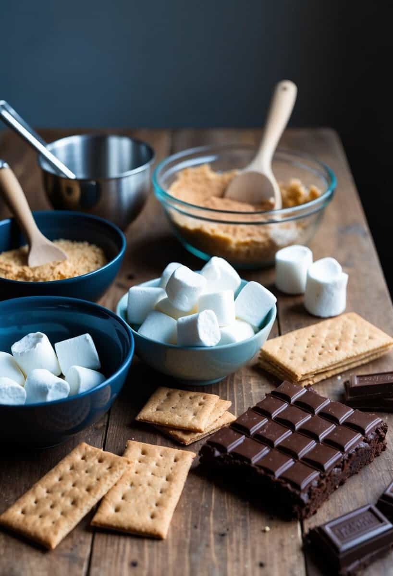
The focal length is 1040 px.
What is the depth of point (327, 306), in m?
1.064
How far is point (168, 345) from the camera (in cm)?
92.1
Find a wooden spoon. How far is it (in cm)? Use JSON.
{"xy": [260, 166], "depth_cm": 121.4}
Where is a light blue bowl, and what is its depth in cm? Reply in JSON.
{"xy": [196, 356], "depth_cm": 92.1}
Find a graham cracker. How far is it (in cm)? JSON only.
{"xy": [325, 348], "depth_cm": 99.5}
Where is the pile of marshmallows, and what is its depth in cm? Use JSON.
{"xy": [199, 306], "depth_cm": 94.1}
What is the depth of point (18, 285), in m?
1.000
